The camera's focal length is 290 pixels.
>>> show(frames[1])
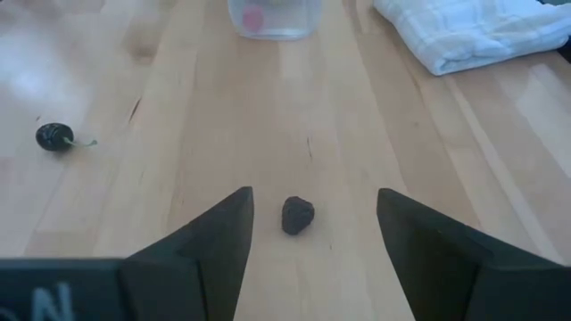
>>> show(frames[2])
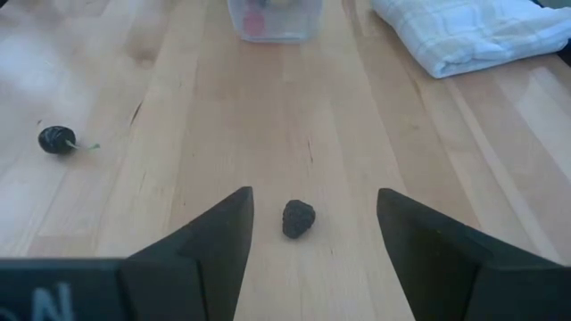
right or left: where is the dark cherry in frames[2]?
left
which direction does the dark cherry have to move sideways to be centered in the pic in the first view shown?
right
